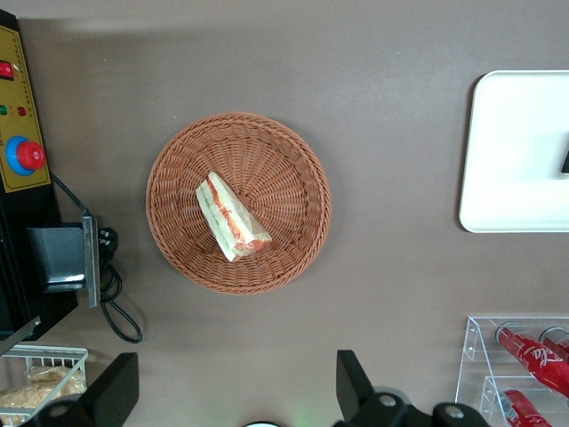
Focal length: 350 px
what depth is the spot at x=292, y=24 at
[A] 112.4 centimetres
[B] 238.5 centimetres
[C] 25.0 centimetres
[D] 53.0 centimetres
D
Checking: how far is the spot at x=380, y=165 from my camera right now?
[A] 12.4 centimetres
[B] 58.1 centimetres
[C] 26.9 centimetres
B
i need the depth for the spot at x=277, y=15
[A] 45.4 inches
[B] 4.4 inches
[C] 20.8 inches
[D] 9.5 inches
C
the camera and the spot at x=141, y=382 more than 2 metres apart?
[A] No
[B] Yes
A
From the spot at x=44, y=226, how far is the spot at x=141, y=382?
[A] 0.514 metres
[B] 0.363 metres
B
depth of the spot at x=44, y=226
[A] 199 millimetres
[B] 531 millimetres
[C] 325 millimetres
B
